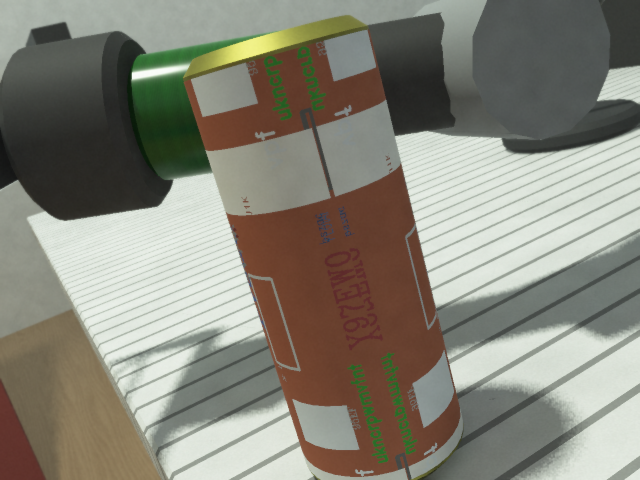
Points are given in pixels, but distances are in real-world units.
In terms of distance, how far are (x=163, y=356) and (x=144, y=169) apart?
0.430ft

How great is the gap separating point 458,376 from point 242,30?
3587mm

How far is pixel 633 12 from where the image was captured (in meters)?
0.86

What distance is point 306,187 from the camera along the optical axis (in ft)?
0.53

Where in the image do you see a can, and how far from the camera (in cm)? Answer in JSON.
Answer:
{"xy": [330, 247], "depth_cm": 16.7}

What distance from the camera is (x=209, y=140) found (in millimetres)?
172

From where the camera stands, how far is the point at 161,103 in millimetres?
236

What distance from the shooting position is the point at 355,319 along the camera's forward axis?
0.567 feet

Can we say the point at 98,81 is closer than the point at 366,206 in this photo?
No

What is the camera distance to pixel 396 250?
0.17 metres

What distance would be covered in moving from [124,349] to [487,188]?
28.5cm

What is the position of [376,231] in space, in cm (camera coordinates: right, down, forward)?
(1.5, -0.2, 17.0)

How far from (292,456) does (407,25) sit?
0.16 metres

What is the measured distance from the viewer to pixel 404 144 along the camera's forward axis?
2.569 feet

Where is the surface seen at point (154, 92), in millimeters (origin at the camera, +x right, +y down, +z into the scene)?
(-61, -54, 236)

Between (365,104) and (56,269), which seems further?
(56,269)

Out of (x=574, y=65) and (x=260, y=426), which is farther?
(x=260, y=426)

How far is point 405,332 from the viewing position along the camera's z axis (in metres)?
0.18
